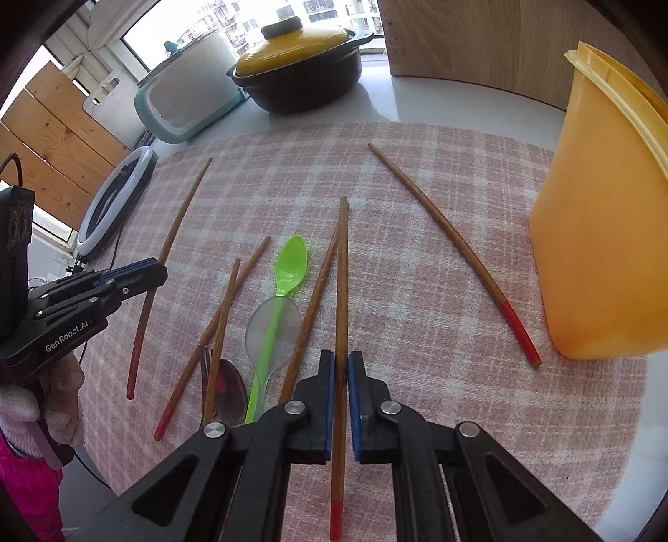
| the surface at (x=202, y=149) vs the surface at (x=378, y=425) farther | surface at (x=202, y=149) |
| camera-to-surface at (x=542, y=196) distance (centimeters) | 12.0 |
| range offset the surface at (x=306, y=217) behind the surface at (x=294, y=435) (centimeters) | 13.0 |
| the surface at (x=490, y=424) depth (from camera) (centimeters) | 12.0 |
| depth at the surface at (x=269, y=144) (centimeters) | 24.8 |
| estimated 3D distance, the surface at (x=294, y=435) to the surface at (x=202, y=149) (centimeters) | 38.1 |
